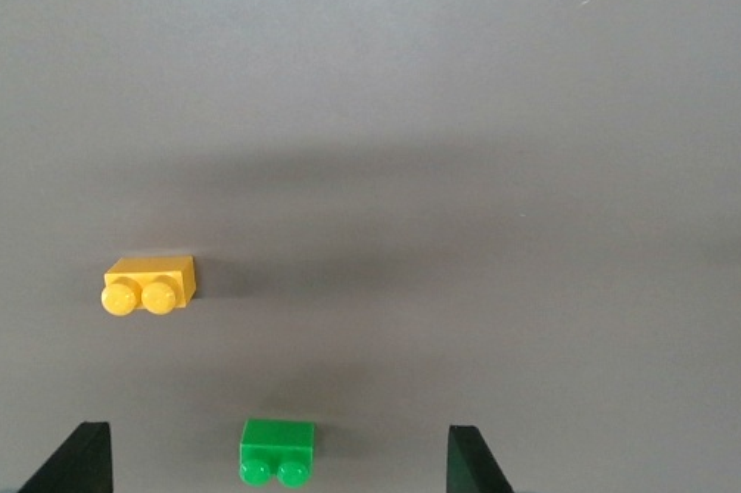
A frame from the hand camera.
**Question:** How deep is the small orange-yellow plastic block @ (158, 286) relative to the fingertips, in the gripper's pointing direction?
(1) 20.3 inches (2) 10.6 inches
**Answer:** 2

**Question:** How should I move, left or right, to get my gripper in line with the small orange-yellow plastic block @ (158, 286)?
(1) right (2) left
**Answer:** 2

